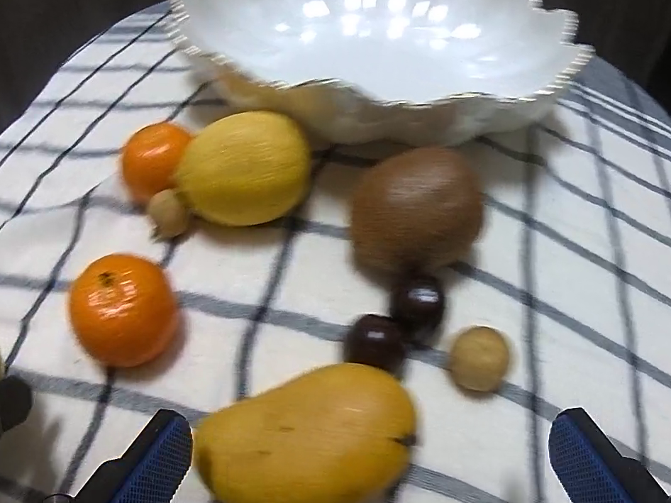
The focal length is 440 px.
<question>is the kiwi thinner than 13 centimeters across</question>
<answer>Yes.</answer>
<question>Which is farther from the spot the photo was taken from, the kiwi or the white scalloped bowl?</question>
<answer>white scalloped bowl</answer>
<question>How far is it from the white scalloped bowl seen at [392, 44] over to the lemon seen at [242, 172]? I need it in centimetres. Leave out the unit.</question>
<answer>22.2</answer>
